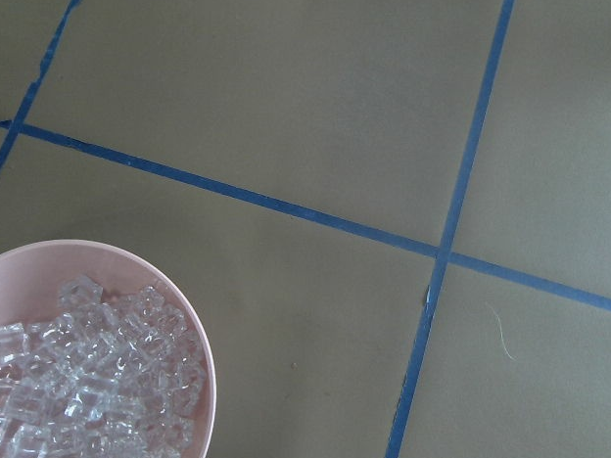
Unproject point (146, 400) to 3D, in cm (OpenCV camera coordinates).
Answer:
(-11.5, 12.4, 32.8)

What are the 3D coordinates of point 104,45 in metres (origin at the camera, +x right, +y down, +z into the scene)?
(-0.191, -0.175, 0.430)

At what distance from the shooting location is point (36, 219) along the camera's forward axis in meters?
0.397

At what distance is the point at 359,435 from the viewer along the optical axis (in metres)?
0.360

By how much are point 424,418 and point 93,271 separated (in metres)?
0.280

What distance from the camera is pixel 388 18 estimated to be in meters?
0.433

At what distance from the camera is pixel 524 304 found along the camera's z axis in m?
0.379

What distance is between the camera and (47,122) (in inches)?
16.35

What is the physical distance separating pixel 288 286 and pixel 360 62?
21.9 cm

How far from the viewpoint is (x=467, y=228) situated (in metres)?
0.392

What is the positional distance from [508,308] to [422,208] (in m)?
0.110

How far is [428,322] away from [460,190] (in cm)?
11.9

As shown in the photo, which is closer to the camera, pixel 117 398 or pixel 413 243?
pixel 117 398

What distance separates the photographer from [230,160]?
1.334 feet

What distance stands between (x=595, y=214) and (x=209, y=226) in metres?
0.338

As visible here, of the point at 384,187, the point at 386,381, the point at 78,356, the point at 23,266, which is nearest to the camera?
the point at 23,266

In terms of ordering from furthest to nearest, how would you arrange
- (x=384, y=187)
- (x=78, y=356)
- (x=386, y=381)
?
(x=384, y=187) > (x=386, y=381) > (x=78, y=356)

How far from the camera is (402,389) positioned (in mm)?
367

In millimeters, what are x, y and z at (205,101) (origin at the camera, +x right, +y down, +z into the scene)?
(-93, -118, 418)

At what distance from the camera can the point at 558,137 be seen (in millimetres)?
408

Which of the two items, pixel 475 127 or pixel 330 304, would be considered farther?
pixel 475 127

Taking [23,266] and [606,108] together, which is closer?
[23,266]

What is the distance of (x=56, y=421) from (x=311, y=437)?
0.617 ft
